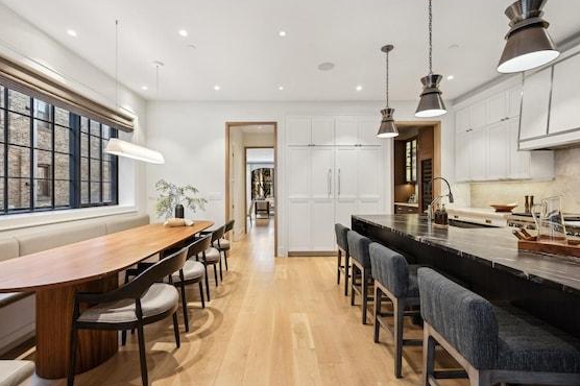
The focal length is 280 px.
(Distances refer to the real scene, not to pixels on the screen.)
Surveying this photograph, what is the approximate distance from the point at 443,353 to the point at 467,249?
3.59ft

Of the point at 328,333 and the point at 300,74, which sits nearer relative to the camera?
the point at 328,333

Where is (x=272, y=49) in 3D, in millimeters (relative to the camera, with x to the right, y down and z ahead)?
(-205, -1672, 3324)

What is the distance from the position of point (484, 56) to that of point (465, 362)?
3.77 meters

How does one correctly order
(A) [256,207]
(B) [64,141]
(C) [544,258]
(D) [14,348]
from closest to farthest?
(C) [544,258], (D) [14,348], (B) [64,141], (A) [256,207]

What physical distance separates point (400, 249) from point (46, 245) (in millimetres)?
3490

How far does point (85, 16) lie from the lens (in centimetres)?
263

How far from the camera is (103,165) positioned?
4386 millimetres

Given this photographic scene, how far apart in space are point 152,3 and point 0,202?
7.95 feet

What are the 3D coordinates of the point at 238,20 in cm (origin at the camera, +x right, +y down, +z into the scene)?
(-50, -166, 274)

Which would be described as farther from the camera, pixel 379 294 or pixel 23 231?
pixel 23 231

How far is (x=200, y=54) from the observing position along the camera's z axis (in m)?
3.43

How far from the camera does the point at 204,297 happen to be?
3.16 meters

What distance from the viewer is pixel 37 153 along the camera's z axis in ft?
10.2

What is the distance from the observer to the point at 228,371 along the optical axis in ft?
6.09

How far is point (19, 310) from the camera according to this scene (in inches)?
83.4

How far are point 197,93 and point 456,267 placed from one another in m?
4.41

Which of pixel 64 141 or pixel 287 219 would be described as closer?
pixel 64 141

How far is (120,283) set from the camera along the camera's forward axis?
3313 mm

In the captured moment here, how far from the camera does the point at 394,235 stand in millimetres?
3135

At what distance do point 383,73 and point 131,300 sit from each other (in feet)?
13.1

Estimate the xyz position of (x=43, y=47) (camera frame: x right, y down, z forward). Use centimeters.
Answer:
(-253, -149, 285)

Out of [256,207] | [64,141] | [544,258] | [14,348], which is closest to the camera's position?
[544,258]
